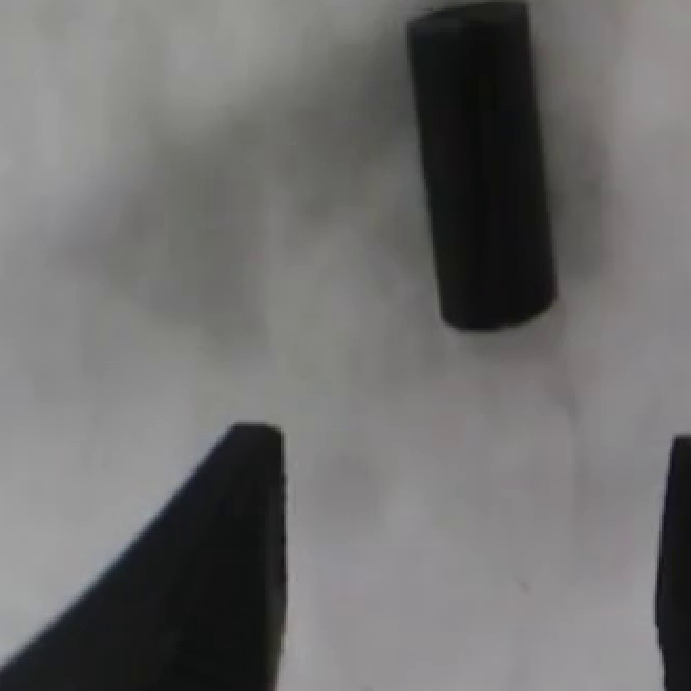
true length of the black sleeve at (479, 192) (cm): 4.1
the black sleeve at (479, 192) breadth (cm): 1.5
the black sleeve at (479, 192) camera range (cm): 13.0
